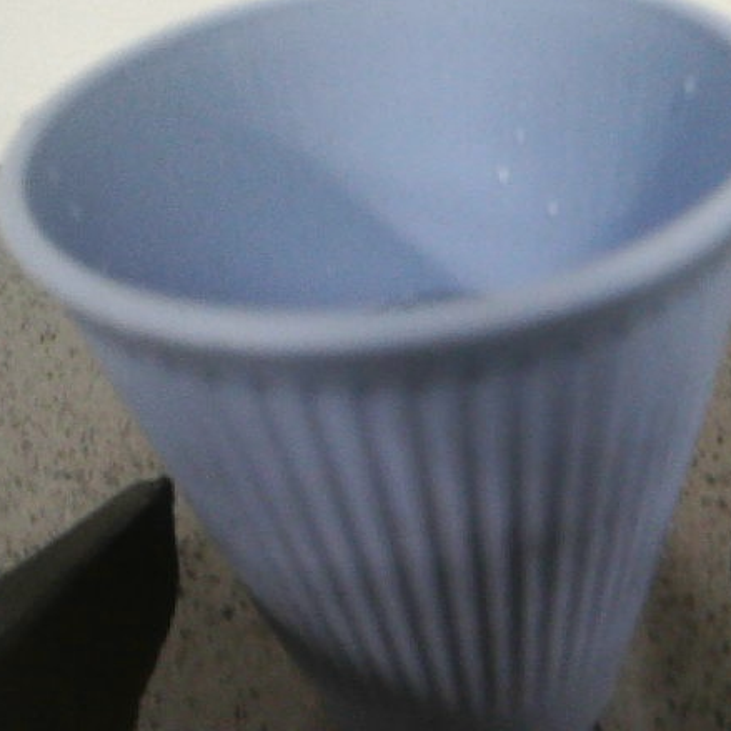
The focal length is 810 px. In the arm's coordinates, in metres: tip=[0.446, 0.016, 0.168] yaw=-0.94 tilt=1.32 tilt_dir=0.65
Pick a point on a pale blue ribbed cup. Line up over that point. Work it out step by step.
Pale blue ribbed cup: at (395, 243)
Going straight down, the gripper lands at: (499, 711)
Gap right in the image ≈ -0.008 m
Gap up in the image ≈ 0.033 m
Image right, in the arm's axes = (cos(yaw), sin(yaw)) = (cos(-0.94), sin(-0.94)) = (0.590, -0.808)
Image up, in the arm's axes = (-sin(yaw), cos(yaw)) = (0.808, 0.590)
Move = gap right × image right + gap up × image up = -0.008 × (0.590, -0.808) + 0.033 × (0.808, 0.590) = (0.022, 0.026) m
Target = tip + move = (0.446, 0.016) + (0.022, 0.026) = (0.468, 0.042) m
Length of the move = √(0.022² + 0.026²) = 0.034 m
Lined up already (within 0.02 m)? 0.034 ≥ 0.02, so no
